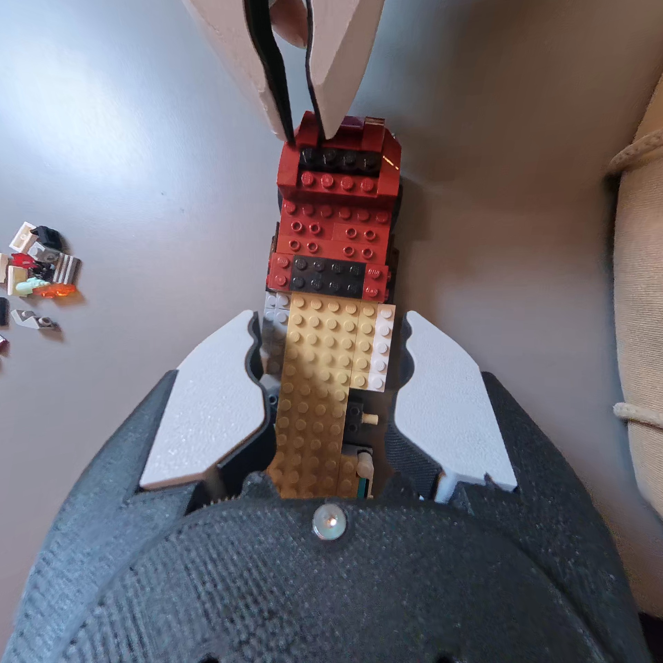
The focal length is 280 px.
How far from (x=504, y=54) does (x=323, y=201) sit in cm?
12.8

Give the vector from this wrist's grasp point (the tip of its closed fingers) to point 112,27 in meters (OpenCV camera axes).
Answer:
(-0.121, -0.159, 0.010)

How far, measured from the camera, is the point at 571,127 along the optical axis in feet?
0.462

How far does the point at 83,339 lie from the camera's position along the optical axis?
0.510 feet

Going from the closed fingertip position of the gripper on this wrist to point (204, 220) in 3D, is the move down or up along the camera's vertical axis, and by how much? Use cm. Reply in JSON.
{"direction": "up", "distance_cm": 5.2}

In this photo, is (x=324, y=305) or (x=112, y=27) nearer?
(x=324, y=305)

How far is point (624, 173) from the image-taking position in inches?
5.03

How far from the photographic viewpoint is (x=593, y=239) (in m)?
0.140

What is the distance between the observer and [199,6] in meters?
0.080

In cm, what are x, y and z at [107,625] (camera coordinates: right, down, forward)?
(-3.1, 4.1, 3.9)

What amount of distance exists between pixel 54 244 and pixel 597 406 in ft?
0.978

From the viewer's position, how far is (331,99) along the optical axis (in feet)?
0.311

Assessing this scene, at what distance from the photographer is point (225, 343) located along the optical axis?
10.2cm

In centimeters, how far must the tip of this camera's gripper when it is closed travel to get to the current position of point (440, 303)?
5.8

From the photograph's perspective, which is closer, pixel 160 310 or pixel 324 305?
pixel 324 305

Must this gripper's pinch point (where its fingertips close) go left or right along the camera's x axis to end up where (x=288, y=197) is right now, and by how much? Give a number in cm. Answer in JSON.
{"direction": "left", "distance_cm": 1.8}

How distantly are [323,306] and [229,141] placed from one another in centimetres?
10.8

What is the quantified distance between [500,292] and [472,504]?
4.67 inches

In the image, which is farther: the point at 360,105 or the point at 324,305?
the point at 360,105

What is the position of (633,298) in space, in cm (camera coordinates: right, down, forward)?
(12.9, -1.4, 11.9)

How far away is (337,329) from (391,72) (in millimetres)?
139

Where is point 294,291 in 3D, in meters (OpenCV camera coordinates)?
(-0.017, -0.018, 0.124)

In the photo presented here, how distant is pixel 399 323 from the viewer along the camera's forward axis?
5.77 inches

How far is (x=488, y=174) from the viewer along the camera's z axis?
14.3 cm

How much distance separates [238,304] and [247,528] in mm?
119
